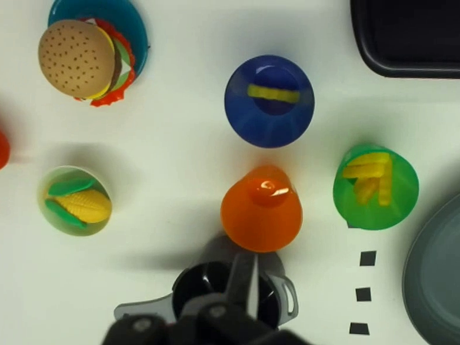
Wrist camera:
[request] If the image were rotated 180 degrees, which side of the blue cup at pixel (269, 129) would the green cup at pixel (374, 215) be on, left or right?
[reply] left
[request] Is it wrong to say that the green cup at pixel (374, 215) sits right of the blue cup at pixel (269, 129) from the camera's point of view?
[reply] no
